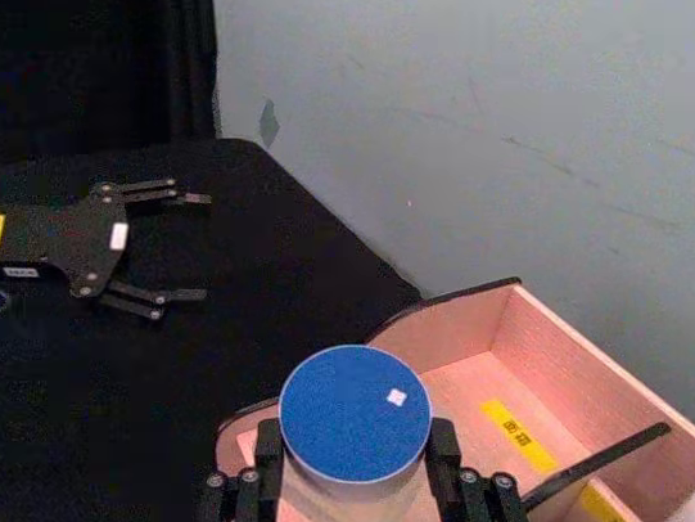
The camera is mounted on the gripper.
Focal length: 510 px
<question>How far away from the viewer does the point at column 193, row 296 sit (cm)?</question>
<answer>30 cm</answer>
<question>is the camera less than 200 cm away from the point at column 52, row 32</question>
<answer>yes</answer>
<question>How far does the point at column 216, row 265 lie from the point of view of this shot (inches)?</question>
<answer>21 in</answer>
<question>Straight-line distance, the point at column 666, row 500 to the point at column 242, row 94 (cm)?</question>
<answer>77 cm</answer>
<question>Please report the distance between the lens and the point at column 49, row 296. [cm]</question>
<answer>46 cm</answer>
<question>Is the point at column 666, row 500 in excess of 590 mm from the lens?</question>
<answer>no</answer>
